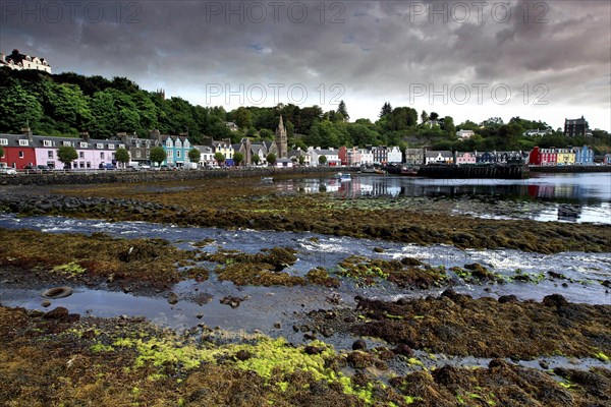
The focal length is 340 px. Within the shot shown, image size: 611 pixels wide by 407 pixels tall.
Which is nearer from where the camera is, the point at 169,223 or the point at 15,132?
the point at 169,223

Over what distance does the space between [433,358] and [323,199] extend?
93.1 ft

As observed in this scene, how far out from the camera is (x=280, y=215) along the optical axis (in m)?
23.2

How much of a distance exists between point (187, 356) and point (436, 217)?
20.6m

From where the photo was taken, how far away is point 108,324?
311 inches

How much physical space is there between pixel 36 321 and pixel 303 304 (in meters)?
6.39

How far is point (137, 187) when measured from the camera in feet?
153

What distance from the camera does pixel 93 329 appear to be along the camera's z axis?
25.0 ft

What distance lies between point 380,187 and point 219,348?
48.7 meters

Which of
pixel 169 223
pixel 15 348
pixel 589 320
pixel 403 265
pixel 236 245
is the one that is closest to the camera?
pixel 15 348

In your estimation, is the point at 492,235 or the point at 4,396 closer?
the point at 4,396

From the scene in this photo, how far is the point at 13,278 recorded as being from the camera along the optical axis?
10906 millimetres

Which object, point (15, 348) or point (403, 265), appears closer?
point (15, 348)

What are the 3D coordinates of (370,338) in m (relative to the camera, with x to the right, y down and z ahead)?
(1.43, 2.98, 7.49)

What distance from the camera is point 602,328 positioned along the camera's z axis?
25.8ft

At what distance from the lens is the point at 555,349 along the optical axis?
23.0 feet

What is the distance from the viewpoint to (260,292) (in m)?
10.2

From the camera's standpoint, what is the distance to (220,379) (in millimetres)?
5770

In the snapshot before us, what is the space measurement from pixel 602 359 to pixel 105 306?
1139 cm

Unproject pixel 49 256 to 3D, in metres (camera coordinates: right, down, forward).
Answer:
(-9.77, 2.04, 12.96)

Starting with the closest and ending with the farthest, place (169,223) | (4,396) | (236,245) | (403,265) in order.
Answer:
(4,396) < (403,265) < (236,245) < (169,223)

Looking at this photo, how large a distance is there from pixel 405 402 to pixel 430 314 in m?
3.46

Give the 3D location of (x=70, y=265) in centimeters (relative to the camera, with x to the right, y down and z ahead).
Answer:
(-842, 221, 1218)
